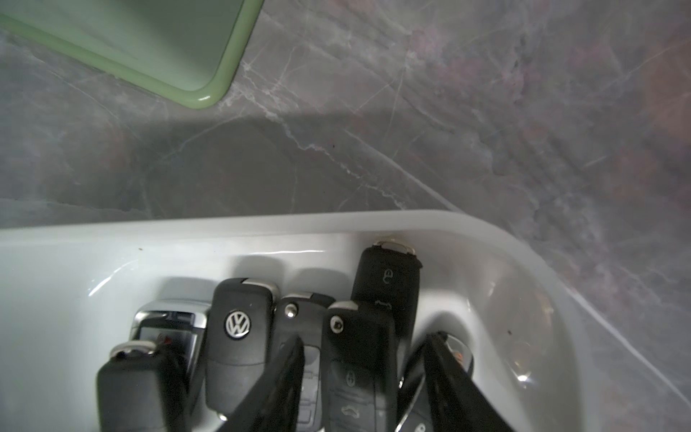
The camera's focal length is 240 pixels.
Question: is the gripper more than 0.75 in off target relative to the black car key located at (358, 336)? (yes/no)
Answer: No

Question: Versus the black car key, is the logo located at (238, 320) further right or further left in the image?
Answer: left

